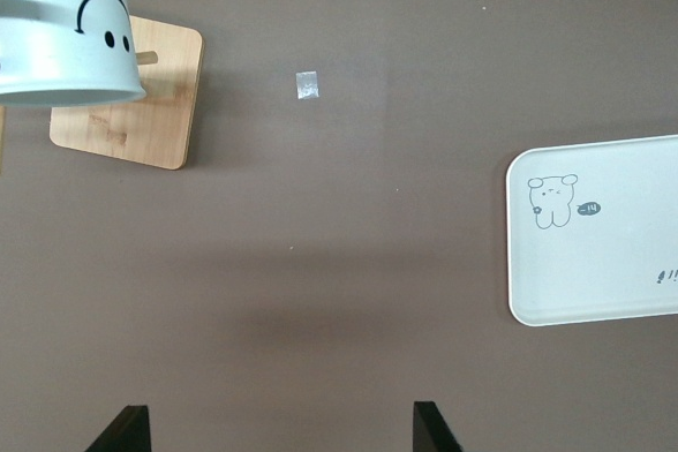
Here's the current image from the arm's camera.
Is the small pale scrap or the cup nearer my end effector? the cup
Is the gripper more to the left than the wooden block at (x=145, y=130) is? (Y/N) N
wrist camera: gripper needs up or down to point at the wooden block at (x=145, y=130)? up
